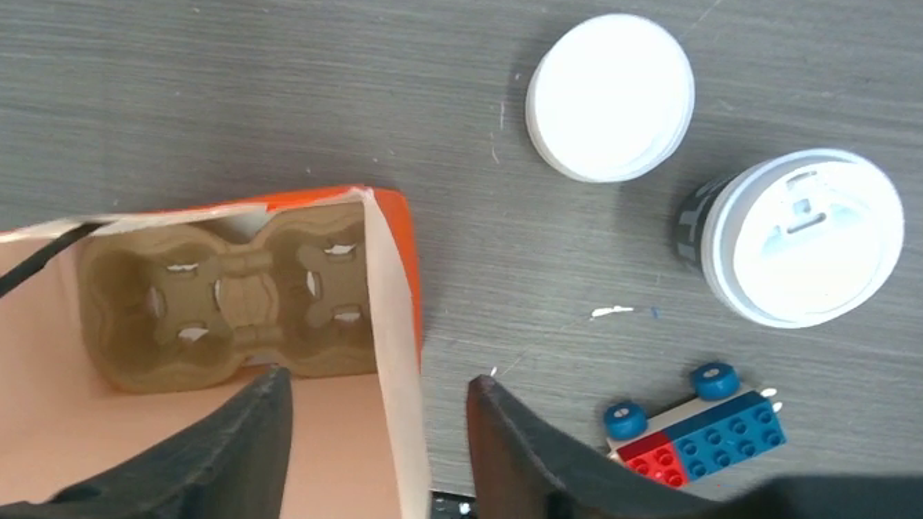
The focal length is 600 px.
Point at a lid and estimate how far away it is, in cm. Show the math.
Pixel: (610, 94)
Opposite edges: (610, 15), (610, 181)
Span in pixels = 181 - 15 = 166 px
Physical span ~ 9.2 cm
Distance from the camera = focal length * physical span / span in pixels = 600 * 9.2 / 166 = 33.3 cm
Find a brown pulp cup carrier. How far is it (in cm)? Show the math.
Pixel: (200, 304)
Opposite edges: (219, 236), (233, 375)
Span in pixels = sqrt((233 - 219)**2 + (375 - 236)**2) = 140 px
Physical span ~ 9.1 cm
Distance from the camera = focal length * physical span / span in pixels = 600 * 9.1 / 140 = 39.0 cm
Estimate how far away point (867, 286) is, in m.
0.290
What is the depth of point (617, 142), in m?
0.353
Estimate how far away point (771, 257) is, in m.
0.291
